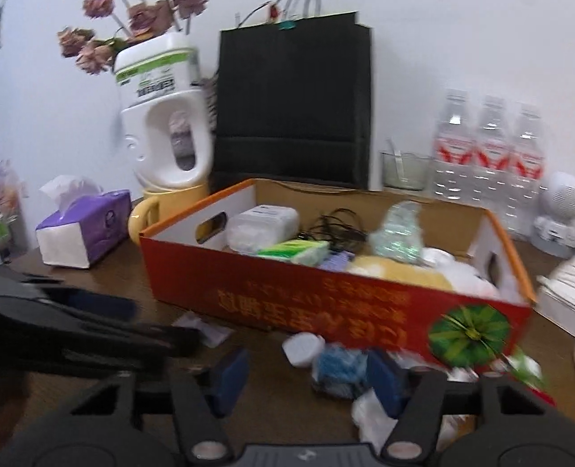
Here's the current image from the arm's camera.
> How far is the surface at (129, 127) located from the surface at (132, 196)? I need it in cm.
Looks like 54.9 cm.
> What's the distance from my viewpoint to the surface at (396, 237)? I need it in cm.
Roughly 34.6 cm.
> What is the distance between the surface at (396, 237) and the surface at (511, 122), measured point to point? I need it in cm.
Approximately 32.5 cm.
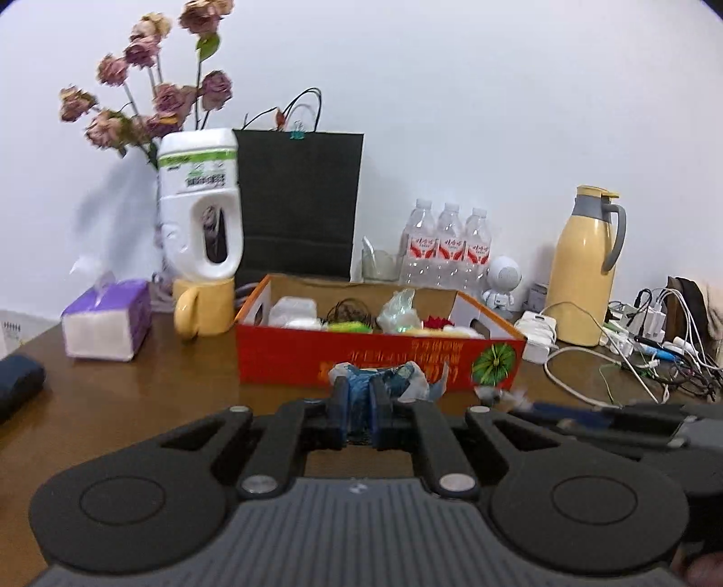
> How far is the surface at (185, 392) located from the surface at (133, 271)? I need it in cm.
Looks like 56.5 cm.
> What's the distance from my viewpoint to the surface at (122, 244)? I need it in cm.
Roughly 67.4 cm.
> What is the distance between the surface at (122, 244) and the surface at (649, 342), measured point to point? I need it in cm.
Approximately 123.0 cm.
